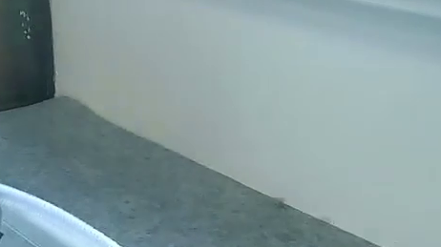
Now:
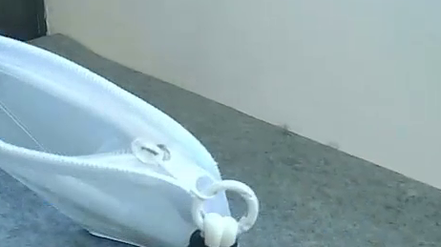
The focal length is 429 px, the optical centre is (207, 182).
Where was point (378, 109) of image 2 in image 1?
[368, 189]
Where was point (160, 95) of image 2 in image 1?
[160, 163]
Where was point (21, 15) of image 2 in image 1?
[30, 80]
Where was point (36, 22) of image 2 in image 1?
[46, 85]
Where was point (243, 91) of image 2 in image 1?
[240, 162]
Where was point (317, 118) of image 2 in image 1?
[310, 193]
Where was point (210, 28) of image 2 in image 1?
[209, 103]
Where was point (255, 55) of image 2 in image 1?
[251, 131]
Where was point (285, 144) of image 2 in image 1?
[280, 217]
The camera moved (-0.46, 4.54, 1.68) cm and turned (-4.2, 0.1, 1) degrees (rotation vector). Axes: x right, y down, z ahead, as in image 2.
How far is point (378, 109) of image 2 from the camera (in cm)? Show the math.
Same point in image 1: (368, 189)
Lens distortion: small
Corrected for the turn = (368, 189) rotated by (4.2, -0.1, -1) degrees = (367, 155)
Parallax in y = 155 - 109 = 46 px
Pixels from centre = 155 - 182 = -27 px
Depth = (focal length × move down - pixels from centre × move ahead) / parallax = (429 × 4.54 - (-27) × 1.68) / 46 = (1947.66 - (-45.36)) / 46 = 1993.02 / 46 = 43.3 cm
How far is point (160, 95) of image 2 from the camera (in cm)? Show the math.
Same point in image 1: (160, 163)
Lens distortion: small
Corrected for the turn = (160, 163) rotated by (4.2, -0.1, -1) degrees = (158, 132)
Parallax in y = 132 - 95 = 37 px
Pixels from centre = 132 - 182 = -50 px
Depth = (focal length × move down - pixels from centre × move ahead) / parallax = (429 × 4.54 - (-50) × 1.68) / 37 = (1947.66 - (-84)) / 37 = 2031.66 / 37 = 54.9 cm
